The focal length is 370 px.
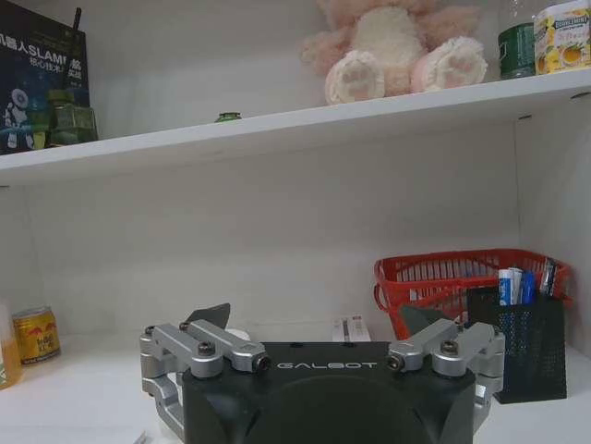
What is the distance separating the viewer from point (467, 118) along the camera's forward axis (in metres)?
0.50

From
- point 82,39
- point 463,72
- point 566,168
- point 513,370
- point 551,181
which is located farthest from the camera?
point 82,39

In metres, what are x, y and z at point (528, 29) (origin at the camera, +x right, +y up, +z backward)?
(0.292, 0.249, -0.452)

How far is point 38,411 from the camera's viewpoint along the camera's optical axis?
485mm

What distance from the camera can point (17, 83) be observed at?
0.58 metres

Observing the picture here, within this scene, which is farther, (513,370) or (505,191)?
(505,191)

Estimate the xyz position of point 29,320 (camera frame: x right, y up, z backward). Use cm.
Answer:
(-46.2, -16.0, -62.6)

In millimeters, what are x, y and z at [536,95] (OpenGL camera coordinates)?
(265, 145, -397)

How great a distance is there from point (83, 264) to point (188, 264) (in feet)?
0.78

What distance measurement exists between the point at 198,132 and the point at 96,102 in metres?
0.41

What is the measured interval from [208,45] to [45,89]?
292 millimetres

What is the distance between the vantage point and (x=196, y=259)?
0.72 m

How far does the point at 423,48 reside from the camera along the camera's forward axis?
0.50m

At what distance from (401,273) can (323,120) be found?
0.34 meters

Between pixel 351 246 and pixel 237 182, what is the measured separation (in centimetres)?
24.3

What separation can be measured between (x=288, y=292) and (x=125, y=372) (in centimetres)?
30.3

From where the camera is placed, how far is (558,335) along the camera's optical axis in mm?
383

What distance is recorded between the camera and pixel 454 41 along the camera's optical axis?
1.346 ft

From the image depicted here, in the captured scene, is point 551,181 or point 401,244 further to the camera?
point 401,244

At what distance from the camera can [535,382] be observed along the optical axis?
1.271 feet

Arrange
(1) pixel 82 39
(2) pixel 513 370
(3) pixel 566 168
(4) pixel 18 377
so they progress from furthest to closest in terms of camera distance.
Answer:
(1) pixel 82 39, (4) pixel 18 377, (3) pixel 566 168, (2) pixel 513 370

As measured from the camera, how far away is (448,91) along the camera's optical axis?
39.4 cm

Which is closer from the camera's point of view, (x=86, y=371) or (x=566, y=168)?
(x=566, y=168)
